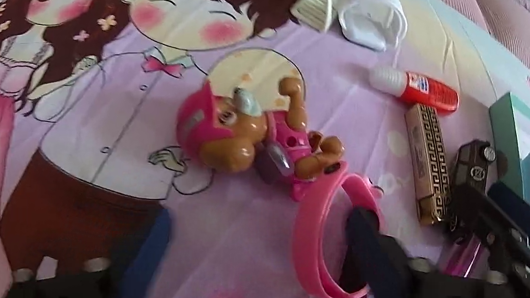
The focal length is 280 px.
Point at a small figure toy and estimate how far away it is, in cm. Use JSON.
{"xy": [228, 132], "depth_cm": 11.6}
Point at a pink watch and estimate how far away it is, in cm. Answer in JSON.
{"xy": [308, 261], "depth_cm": 10.0}
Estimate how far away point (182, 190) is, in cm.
13.1
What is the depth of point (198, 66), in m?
0.164
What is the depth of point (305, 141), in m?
0.132
